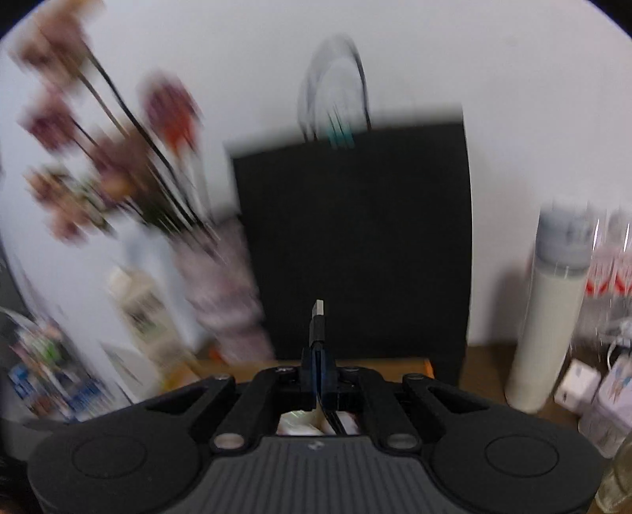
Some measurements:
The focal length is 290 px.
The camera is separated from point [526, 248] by 0.325 metres.
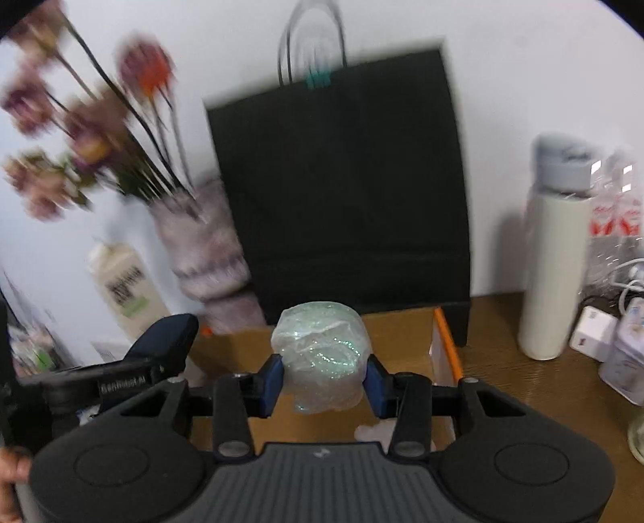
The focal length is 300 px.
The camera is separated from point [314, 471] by 0.050 metres.
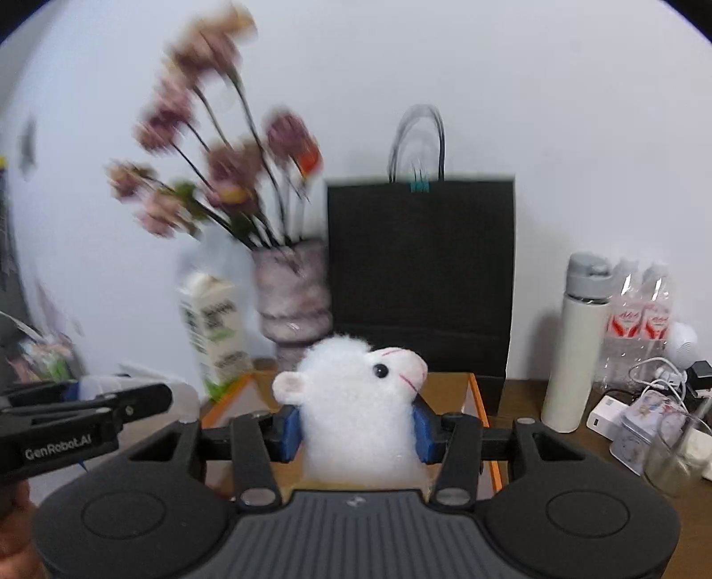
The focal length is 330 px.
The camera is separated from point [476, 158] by 0.419 metres.
